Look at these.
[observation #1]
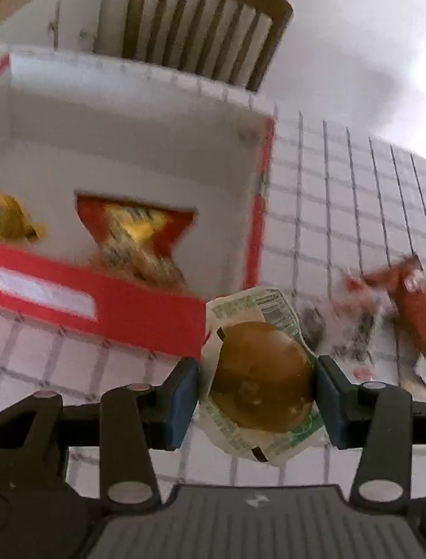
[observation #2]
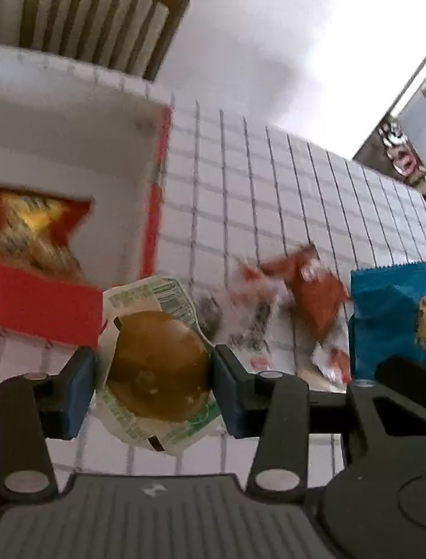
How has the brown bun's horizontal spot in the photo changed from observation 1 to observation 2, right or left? Left.
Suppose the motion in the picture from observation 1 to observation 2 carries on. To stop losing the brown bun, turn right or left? Left.
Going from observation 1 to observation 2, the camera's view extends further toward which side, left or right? Right.
